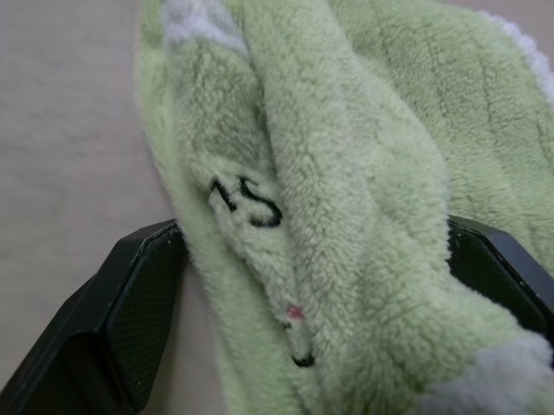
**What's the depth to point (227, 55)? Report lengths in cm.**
7.5

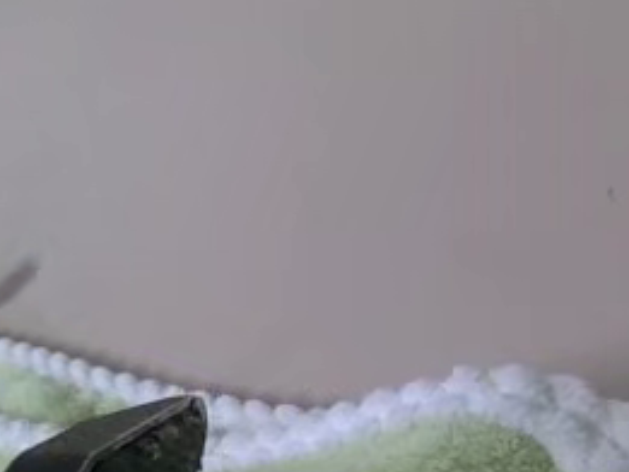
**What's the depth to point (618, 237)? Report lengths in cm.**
18.0

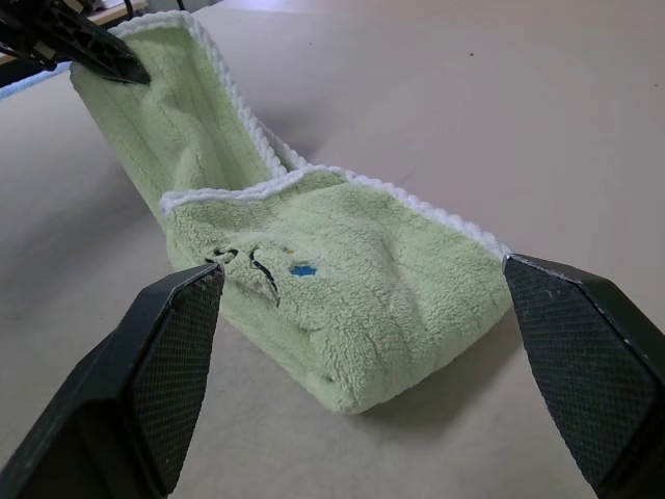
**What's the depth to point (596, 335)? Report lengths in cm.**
6.7

